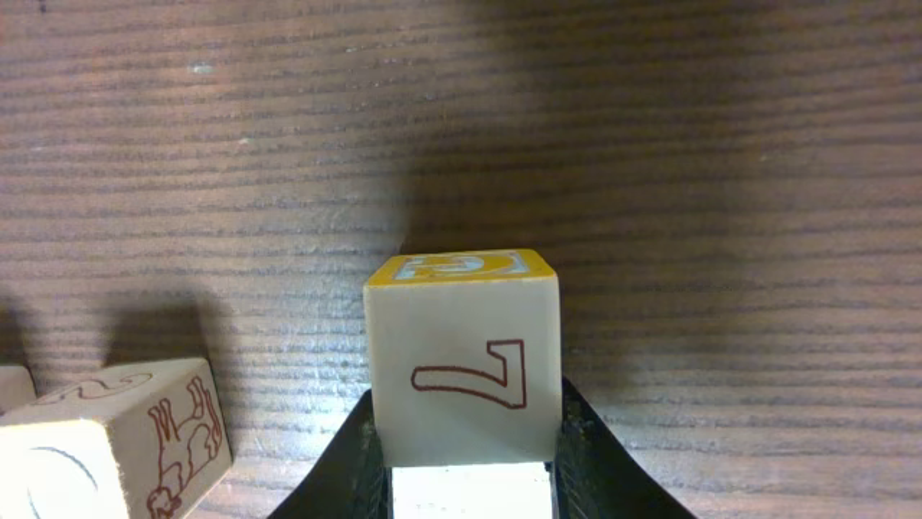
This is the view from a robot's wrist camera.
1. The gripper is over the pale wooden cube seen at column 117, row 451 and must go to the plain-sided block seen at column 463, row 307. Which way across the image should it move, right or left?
right
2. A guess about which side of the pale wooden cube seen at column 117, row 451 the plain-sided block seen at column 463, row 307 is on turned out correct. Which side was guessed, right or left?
right
